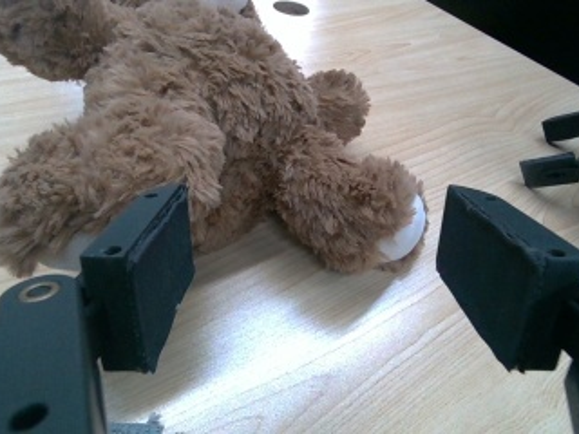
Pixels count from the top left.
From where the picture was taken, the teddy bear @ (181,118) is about 6.5 inches away.
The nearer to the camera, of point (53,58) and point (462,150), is point (53,58).
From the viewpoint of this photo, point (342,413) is 7.6 inches away.
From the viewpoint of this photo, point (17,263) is 5.8 inches away.
